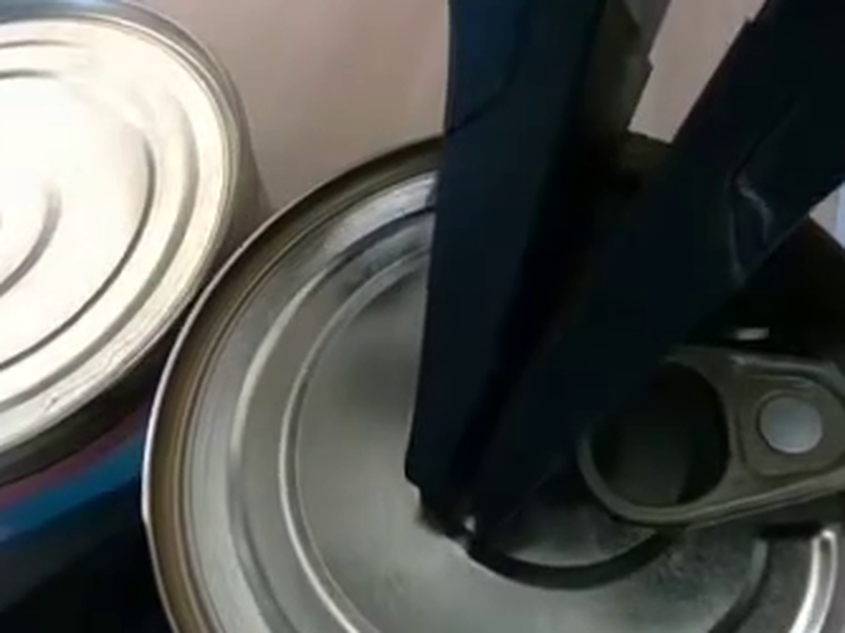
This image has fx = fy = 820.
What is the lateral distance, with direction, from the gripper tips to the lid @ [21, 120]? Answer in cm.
Best guess: 7.9 cm left.
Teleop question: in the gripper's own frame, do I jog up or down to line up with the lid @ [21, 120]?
Go up.
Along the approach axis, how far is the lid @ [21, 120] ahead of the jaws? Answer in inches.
I'd say 1.5 in.
